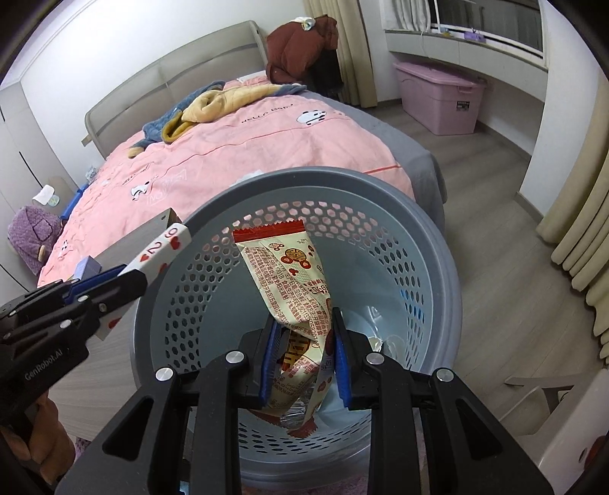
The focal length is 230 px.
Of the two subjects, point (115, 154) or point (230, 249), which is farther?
point (115, 154)

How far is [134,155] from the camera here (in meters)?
0.932

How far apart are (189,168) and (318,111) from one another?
40.6 centimetres

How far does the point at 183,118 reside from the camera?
2.736 feet

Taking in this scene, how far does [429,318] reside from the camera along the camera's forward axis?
12.9cm

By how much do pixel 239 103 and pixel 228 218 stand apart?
884 millimetres

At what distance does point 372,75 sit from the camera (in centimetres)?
145.3

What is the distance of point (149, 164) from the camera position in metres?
0.693

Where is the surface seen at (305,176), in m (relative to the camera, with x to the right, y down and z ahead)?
(0.000, -0.076, 0.217)

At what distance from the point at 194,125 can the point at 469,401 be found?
3.803ft

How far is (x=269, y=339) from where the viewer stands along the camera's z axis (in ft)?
0.297

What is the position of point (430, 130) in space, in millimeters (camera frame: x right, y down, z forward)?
(925, -921, 1356)

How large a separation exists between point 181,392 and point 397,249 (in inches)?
7.22

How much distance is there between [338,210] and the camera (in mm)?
229

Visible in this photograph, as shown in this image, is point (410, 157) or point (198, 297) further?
point (410, 157)

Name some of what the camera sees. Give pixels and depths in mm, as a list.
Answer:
- grey perforated bin (426, 243): 139 mm
- snack wrapper (293, 277): 115 mm

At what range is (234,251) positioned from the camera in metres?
0.270
